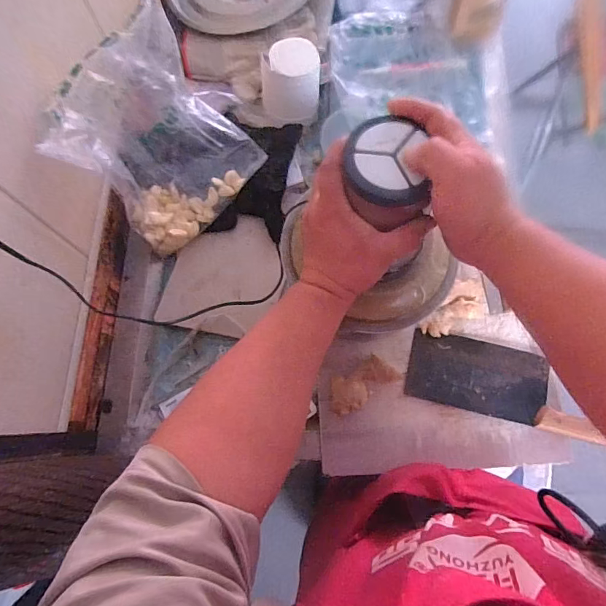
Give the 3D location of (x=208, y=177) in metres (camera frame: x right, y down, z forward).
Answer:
(-0.141, -0.190, 0.627)

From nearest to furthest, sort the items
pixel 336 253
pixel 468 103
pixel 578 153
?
1. pixel 336 253
2. pixel 468 103
3. pixel 578 153

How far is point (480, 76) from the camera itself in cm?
70.8

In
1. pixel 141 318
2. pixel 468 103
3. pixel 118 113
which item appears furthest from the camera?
pixel 468 103

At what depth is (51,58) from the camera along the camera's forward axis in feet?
1.527

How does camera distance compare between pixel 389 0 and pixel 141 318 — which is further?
pixel 389 0

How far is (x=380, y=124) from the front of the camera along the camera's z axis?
0.343 meters

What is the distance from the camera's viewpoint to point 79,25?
0.505 meters

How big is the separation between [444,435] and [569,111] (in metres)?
1.638

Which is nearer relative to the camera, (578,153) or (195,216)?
(195,216)

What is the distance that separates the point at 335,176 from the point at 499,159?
0.494 m

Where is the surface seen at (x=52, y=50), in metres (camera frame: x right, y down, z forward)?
(-0.278, -0.281, 0.468)

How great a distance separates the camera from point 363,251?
1.191 feet

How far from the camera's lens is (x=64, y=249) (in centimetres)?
49.3

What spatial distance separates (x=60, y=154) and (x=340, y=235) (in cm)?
31.4

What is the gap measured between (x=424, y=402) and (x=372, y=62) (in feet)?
1.902

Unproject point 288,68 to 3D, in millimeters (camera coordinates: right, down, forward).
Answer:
(-22, -363, 637)

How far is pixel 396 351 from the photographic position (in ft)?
1.913

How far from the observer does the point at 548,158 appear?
1768 millimetres

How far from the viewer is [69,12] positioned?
0.492 meters

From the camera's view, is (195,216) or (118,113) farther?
(195,216)

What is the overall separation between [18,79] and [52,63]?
66mm

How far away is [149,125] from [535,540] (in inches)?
23.98
